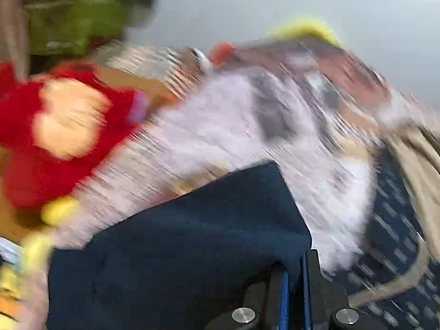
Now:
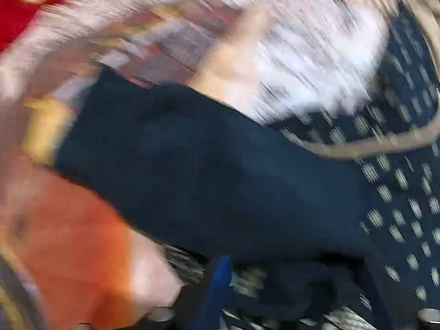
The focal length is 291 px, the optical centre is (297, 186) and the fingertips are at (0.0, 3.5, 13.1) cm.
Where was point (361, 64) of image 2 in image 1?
[352, 222]
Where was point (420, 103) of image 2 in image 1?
[403, 251]
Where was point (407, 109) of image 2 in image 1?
[391, 262]
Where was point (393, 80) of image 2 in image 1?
[378, 238]
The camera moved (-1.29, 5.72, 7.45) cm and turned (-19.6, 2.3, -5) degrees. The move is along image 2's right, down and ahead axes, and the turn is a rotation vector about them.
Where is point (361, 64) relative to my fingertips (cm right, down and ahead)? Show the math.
Same point in image 1: (352, 222)
Lens distortion: too large to triangulate
Depth by eye ≈ 28.8 cm
Right of the camera ≈ 6.9 cm
Down from the camera ≈ -13.1 cm
Offset = (right, down, depth) - fingertips = (6.9, -13.1, 28.8) - (0.0, 3.5, 13.1) = (6.9, -16.6, 15.7) cm
Between the fingers? no
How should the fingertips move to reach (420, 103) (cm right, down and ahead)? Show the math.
Same point in image 1: (403, 251)
Lens distortion: too large to triangulate
Depth by eye ≈ 26.8 cm
Right of the camera ≈ 12.5 cm
Down from the camera ≈ -8.4 cm
Offset = (right, down, depth) - fingertips = (12.5, -8.4, 26.8) - (0.0, 3.5, 13.1) = (12.5, -11.9, 13.7) cm
Between the fingers? no
